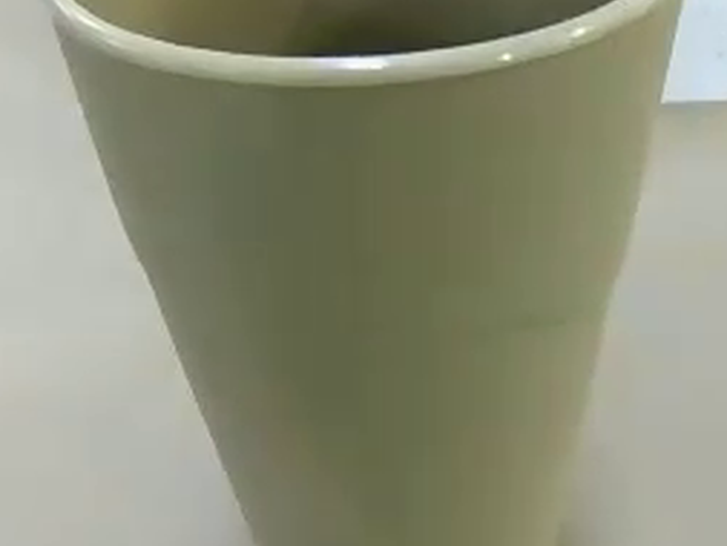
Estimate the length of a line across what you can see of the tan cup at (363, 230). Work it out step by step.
Real size ≈ 7.1 cm
Edges: (108, 173), (610, 287)
Apparent size = √((610 - 108)² + (287 - 173)²) = 515 px
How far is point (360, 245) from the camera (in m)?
0.118
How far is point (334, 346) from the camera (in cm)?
13.3
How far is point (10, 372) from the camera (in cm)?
28.1
